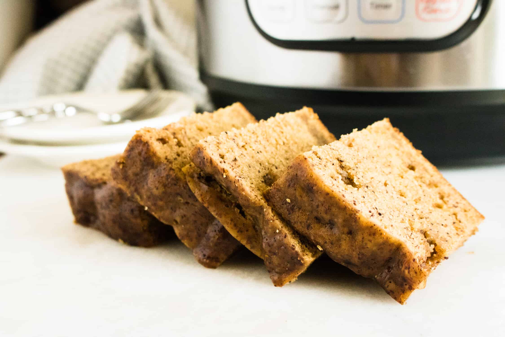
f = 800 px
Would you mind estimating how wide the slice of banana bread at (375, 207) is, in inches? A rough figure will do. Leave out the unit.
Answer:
3
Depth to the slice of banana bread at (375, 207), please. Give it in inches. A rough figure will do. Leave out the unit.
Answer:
14
